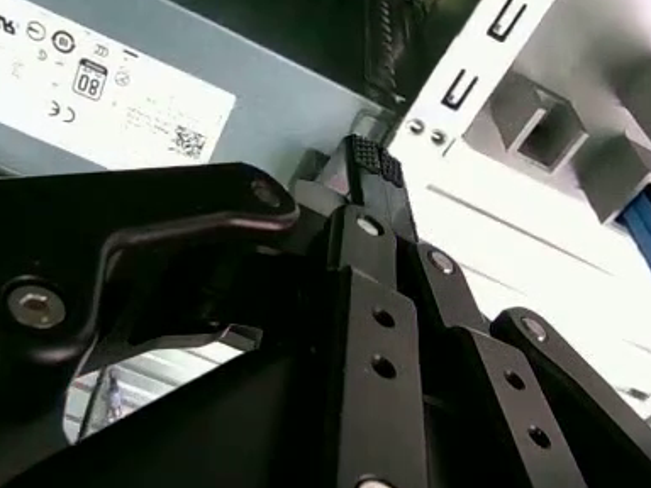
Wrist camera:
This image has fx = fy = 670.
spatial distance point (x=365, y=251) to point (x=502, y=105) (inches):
10.5
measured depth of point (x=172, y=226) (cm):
9.6
